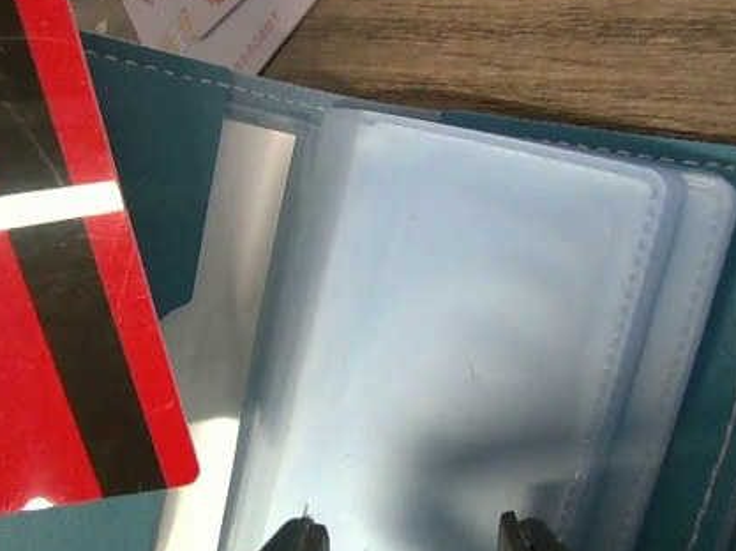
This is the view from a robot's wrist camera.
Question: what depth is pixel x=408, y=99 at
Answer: 122 mm

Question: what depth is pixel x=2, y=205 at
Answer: 99 mm

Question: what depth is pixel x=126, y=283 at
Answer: 103 mm

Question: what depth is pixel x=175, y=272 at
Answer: 128 mm

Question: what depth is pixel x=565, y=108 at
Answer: 104 mm

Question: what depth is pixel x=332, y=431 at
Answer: 116 mm

